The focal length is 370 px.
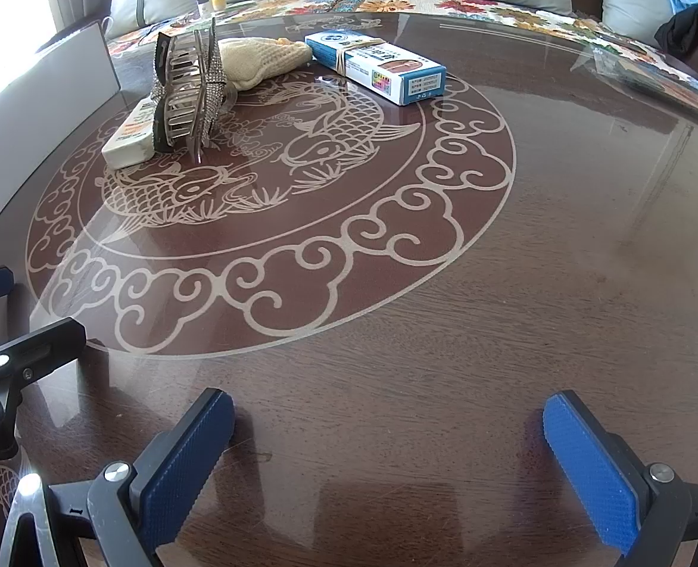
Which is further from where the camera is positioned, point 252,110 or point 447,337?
point 252,110

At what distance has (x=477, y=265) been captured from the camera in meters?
0.143

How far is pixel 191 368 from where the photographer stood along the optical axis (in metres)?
0.127

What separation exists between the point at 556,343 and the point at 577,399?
0.032m

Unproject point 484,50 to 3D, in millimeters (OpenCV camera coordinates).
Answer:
(133, -242, 304)

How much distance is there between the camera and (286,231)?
163 millimetres

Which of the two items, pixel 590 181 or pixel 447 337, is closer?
pixel 447 337

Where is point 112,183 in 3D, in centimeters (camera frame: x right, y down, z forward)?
(-16.6, -6.9, 21.0)

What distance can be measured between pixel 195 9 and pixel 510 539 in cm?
156.9

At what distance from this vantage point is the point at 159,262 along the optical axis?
16.0cm

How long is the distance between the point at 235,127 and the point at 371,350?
186 millimetres

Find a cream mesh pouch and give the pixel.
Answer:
[261, 56]

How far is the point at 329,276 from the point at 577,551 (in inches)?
5.38

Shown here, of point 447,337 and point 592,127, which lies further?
point 592,127

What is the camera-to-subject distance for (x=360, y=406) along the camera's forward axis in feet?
0.375

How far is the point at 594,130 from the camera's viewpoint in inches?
8.12

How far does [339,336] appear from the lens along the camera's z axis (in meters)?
0.130

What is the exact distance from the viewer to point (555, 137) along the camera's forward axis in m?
0.200
